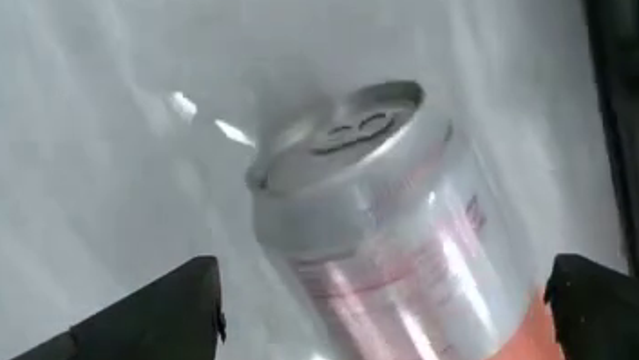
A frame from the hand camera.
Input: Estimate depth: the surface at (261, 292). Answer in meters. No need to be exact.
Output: Looks like 0.23 meters.
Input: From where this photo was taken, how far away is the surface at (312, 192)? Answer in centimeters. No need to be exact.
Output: Roughly 16 centimeters.
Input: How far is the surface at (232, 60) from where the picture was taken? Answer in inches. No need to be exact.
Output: I'd say 8 inches.
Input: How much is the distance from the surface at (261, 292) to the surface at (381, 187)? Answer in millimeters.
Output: 89 millimeters
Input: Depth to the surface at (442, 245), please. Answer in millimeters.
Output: Maybe 162 millimeters.
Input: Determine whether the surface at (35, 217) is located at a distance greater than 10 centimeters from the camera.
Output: Yep
